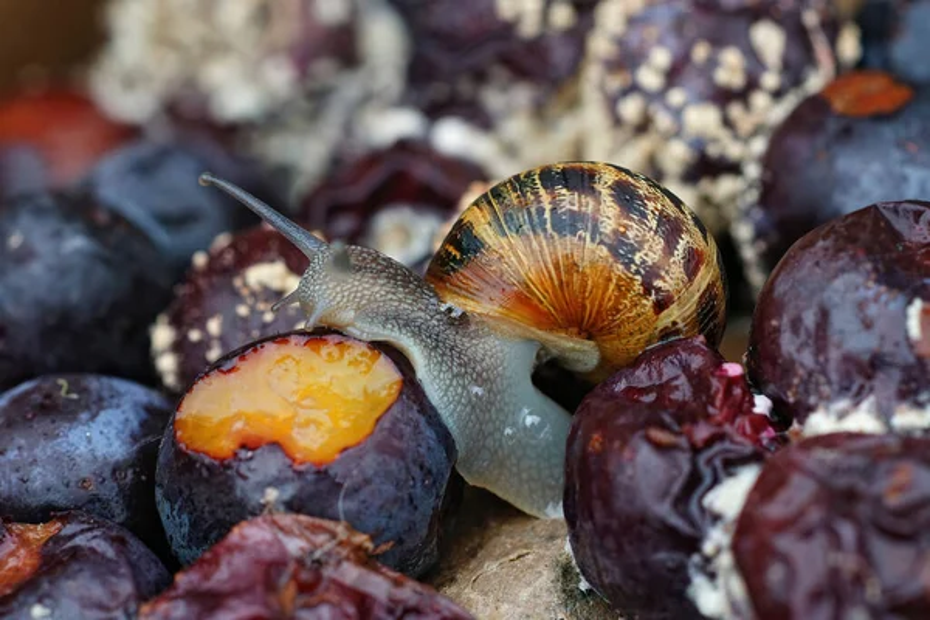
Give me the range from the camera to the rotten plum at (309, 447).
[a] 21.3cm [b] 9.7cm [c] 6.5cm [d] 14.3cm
[d]
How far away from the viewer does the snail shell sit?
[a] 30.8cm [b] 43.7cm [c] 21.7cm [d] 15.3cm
[d]
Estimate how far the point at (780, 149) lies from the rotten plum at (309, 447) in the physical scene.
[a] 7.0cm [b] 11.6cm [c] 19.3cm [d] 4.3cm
[a]
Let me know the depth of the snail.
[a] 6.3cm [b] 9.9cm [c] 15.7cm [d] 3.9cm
[c]
